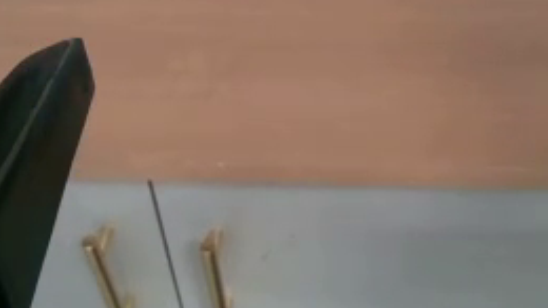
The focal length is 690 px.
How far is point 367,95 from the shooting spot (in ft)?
1.377

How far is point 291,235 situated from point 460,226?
0.106m

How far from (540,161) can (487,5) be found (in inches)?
5.76

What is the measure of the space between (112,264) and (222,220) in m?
0.101

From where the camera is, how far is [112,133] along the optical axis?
0.404 m

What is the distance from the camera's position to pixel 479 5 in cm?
47.8

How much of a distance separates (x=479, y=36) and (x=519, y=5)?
0.171 feet

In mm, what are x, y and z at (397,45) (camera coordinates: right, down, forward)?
(82, -73, 451)

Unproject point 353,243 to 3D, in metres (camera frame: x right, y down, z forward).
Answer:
(0.051, 0.057, 0.453)

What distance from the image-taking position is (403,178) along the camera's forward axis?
383 millimetres

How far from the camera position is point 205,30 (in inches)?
18.37

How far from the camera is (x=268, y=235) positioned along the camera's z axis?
44.6 centimetres

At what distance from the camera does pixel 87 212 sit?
1.408ft

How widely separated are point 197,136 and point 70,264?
15.3 centimetres

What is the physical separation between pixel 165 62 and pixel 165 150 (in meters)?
0.078

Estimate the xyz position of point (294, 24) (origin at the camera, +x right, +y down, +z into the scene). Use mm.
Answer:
(14, -91, 469)

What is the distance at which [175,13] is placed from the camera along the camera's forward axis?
1.576 feet

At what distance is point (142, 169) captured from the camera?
0.389m
